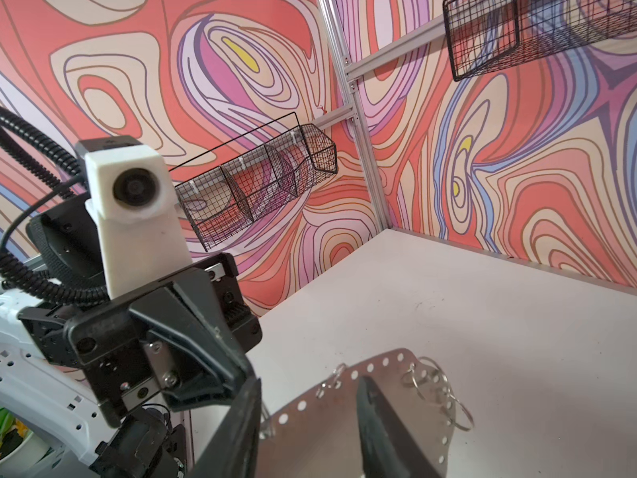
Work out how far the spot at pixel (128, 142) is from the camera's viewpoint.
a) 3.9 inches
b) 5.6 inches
b)
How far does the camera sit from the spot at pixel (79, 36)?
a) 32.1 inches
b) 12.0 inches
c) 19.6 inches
c)
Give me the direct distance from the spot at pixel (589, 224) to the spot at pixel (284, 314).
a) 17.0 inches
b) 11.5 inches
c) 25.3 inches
c)
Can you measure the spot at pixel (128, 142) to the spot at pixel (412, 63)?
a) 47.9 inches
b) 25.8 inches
b)
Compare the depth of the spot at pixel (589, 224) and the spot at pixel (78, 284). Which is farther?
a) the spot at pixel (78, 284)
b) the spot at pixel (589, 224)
b)
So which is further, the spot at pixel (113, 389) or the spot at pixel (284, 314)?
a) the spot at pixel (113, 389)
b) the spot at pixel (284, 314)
b)
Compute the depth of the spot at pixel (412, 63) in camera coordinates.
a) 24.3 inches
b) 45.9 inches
a)
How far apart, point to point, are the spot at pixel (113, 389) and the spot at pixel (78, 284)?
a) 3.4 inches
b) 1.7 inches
a)
